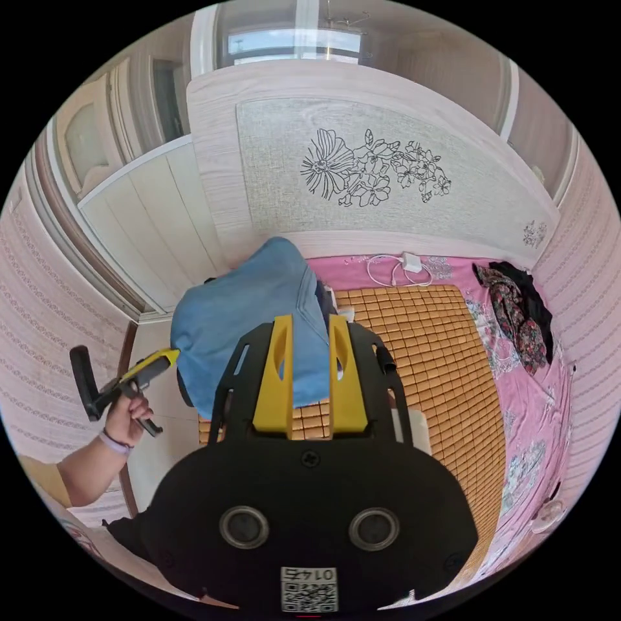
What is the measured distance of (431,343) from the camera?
14.45 inches

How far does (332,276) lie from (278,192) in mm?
232

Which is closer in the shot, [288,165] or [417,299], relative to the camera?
[288,165]

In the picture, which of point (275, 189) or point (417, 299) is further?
point (417, 299)

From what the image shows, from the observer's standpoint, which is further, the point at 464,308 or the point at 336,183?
the point at 464,308

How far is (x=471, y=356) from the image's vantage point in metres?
0.355

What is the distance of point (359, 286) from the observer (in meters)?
0.435

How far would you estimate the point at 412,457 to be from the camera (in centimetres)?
4.2

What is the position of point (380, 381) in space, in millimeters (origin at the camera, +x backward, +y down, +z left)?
(-73, 28, -29)

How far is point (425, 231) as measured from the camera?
1.379ft

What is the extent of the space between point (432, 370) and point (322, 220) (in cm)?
41.2

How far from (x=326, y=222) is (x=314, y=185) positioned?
95 mm

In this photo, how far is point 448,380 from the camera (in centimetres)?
32.5

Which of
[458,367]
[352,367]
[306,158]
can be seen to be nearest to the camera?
[352,367]

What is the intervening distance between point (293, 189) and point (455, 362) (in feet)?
1.717

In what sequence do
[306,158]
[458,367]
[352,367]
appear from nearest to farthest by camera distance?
[352,367] → [306,158] → [458,367]

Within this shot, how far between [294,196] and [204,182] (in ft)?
0.607

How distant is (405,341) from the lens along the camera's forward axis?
36.6 centimetres

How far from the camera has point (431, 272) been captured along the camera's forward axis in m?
0.477

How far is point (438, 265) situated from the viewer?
0.495 meters

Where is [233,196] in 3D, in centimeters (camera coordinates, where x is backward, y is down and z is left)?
(-29.9, -24.2, 15.9)

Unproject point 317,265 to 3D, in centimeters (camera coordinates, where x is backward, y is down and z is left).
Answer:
(-45.6, -13.3, -1.2)

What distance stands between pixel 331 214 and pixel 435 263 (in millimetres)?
383
